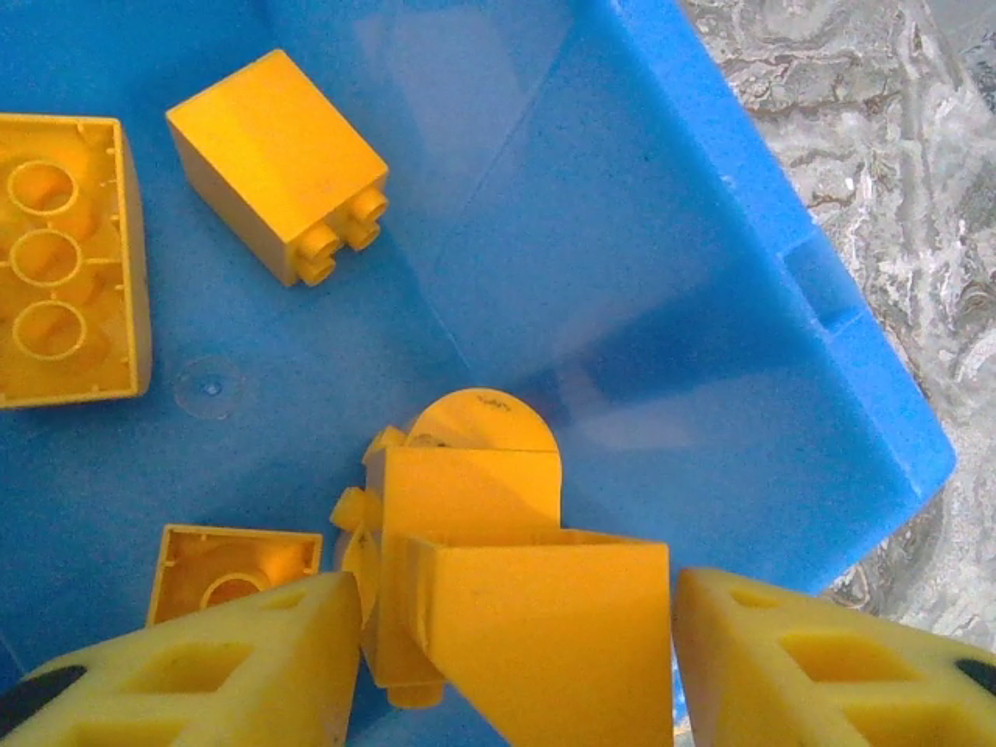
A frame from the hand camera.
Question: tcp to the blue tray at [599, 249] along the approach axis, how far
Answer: 0.034 m

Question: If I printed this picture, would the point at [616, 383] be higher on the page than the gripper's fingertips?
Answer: yes

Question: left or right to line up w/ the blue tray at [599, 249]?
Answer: right

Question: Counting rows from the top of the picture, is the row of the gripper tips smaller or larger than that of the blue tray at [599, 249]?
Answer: larger

